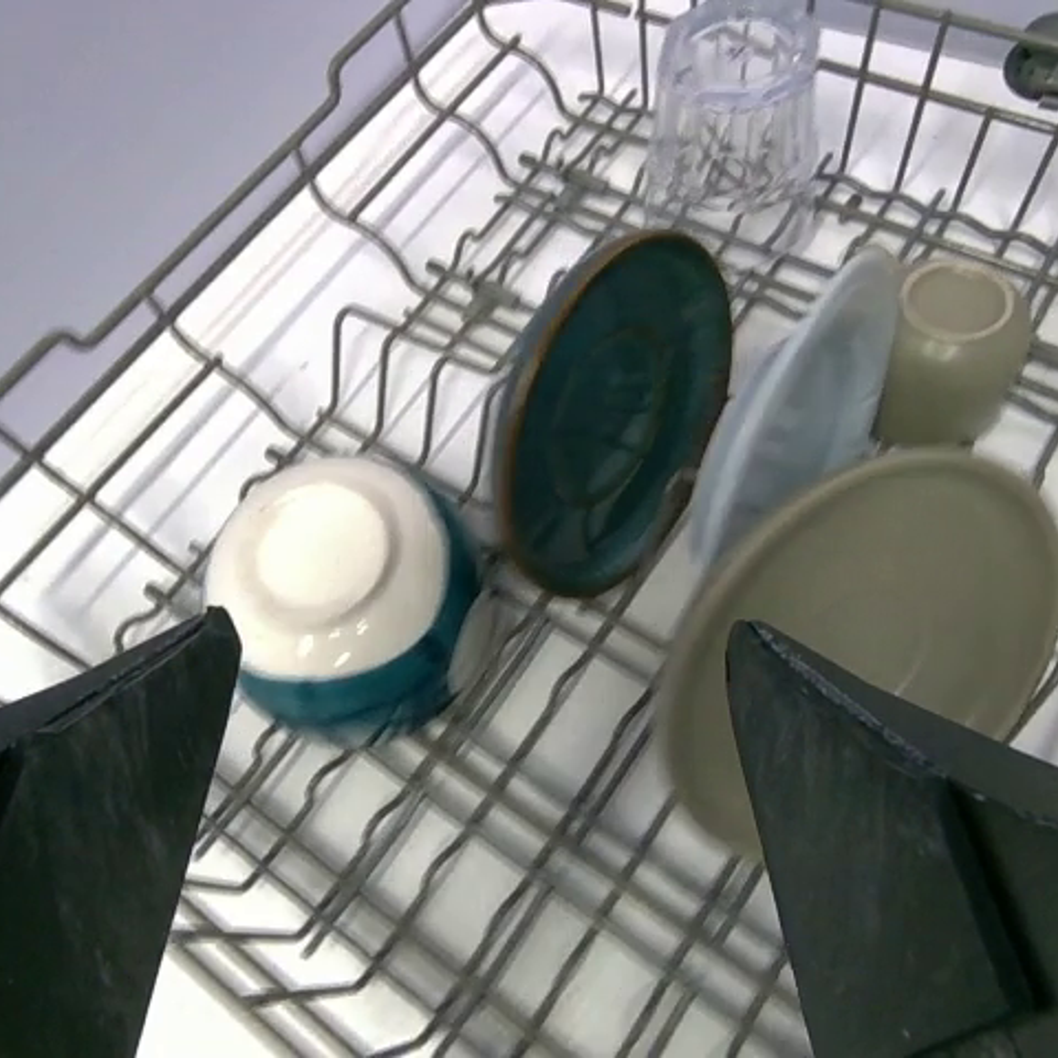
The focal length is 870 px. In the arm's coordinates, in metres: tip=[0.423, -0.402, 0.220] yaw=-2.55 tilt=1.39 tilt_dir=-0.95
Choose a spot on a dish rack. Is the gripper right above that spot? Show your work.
Dish rack: pixel (488, 882)
Going straight down, the gripper lands at: (588, 838)
Offset right in the image ~ -0.037 m
Offset up in the image ~ -0.015 m
Image right, in the arm's axes = (cos(yaw), sin(yaw)) = (cos(-2.55), sin(-2.55)) = (-0.830, -0.558)
Image up, in the arm's axes = (-sin(yaw), cos(yaw)) = (0.558, -0.830)
Move = offset right * image right + offset up * image up = -0.037 * (-0.830, -0.558) + (-0.015) * (0.558, -0.830) = (0.022, 0.033) m
Target = tip + move = (0.423, -0.402) + (0.022, 0.033) = (0.445, -0.369) m
Length of the move = sqrt(0.022**2 + 0.033**2) = 0.040 m
Lined up (within 0.02 m)? 0.040 >= 0.02, so no
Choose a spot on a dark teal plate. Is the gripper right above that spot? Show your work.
Dark teal plate: pixel (616, 386)
Going straight down, the gripper lands at: (588, 838)
Offset right in the image ~ 0.022 m
Offset up in the image ~ 0.146 m
Image right, in the arm's axes = (cos(yaw), sin(yaw)) = (cos(-2.55), sin(-2.55)) = (-0.830, -0.558)
Image up, in the arm's axes = (-sin(yaw), cos(yaw)) = (0.558, -0.830)
Move = offset right * image right + offset up * image up = 0.022 * (-0.830, -0.558) + 0.146 * (0.558, -0.830) = (0.063, -0.133) m
Target = tip + move = (0.423, -0.402) + (0.063, -0.133) = (0.486, -0.535) m
Length of the move = sqrt(0.063**2 + (-0.133)**2) = 0.147 m
Lined up (within 0.02 m)? 0.147 >= 0.02, so no
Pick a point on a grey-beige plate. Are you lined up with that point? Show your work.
Grey-beige plate: pixel (915, 567)
Going straight down, the gripper lands at: (588, 838)
Offset right in the image ~ 0.109 m
Offset up in the image ~ 0.062 m
Image right, in the arm's axes = (cos(yaw), sin(yaw)) = (cos(-2.55), sin(-2.55)) = (-0.830, -0.558)
Image up, in the arm's axes = (-sin(yaw), cos(yaw)) = (0.558, -0.830)
Move = offset right * image right + offset up * image up = 0.109 * (-0.830, -0.558) + 0.062 * (0.558, -0.830) = (-0.056, -0.112) m
Target = tip + move = (0.423, -0.402) + (-0.056, -0.112) = (0.367, -0.514) m
Length of the move = sqrt((-0.056)**2 + (-0.112)**2) = 0.125 m
Lined up (within 0.02 m)? 0.125 >= 0.02, so no
